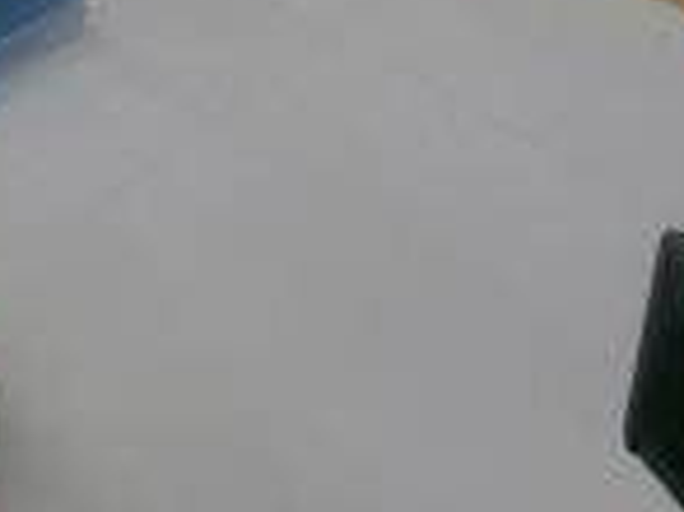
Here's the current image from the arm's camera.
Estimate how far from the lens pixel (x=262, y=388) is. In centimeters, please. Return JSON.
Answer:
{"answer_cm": 22.2}
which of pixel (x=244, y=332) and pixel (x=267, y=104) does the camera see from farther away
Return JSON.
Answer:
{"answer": "pixel (x=267, y=104)"}
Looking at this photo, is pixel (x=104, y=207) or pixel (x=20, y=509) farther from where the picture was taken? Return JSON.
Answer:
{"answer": "pixel (x=104, y=207)"}
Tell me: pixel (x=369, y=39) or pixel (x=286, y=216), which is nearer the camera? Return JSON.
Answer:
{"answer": "pixel (x=286, y=216)"}
